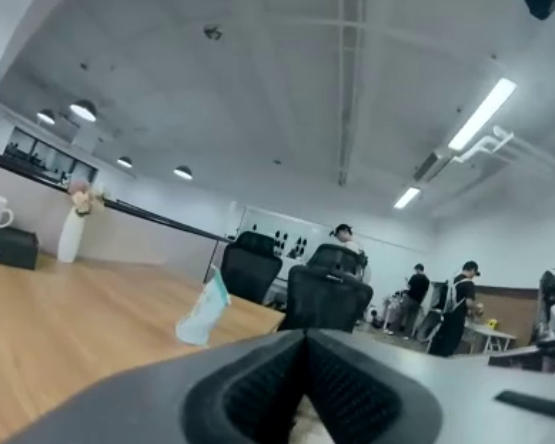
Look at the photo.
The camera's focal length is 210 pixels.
Estimate the camera's range to the point at <314, 76>. No need to be exact. Use a full sentence.
Along the camera's viewing axis, the point at <314, 76> is 2.7 m out.
What's the distance to the point at <197, 79> from the camera position? No need to be exact. Use a full sentence.
In camera coordinates, the point at <197, 79> has a depth of 3.5 m.
distance camera the point at <440, 200>
No need to be exact. Use a full sentence.
The point at <440, 200> has a depth from the camera of 4.0 m.
For this photo, is the point at <214, 160> or the point at <119, 87> closer to the camera? Use a full sentence.
Depth-wise, of the point at <214, 160> and the point at <119, 87>, the nearer is the point at <119, 87>.
Quick one: the point at <357, 279> nearer the lens than the point at <400, 199>?
yes
Give an estimate of the distance between the point at <314, 76> and the point at <400, 199>. No need to be exact. Use a full sentence.
Between the point at <314, 76> and the point at <400, 199>, the distance is 3.0 m.
